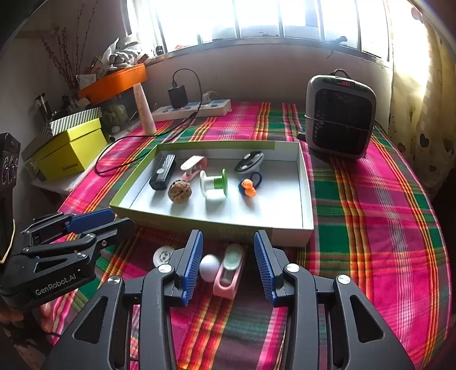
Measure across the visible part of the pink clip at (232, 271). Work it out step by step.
Real size ≈ 1.9 cm
Endpoints: (219, 267), (241, 274)
Apparent size = √((241 − 219)² + (274 − 267)²) = 23 px
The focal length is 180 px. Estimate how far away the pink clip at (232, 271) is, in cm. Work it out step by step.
Distance = focal length × real size ÷ apparent size = 180 × 1.9 ÷ 23 = 14.9 cm
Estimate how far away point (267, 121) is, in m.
0.380
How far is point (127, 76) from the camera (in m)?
0.416
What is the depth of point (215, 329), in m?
0.117
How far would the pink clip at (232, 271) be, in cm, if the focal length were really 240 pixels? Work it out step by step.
Distance = focal length × real size ÷ apparent size = 240 × 1.9 ÷ 23 = 19.8 cm
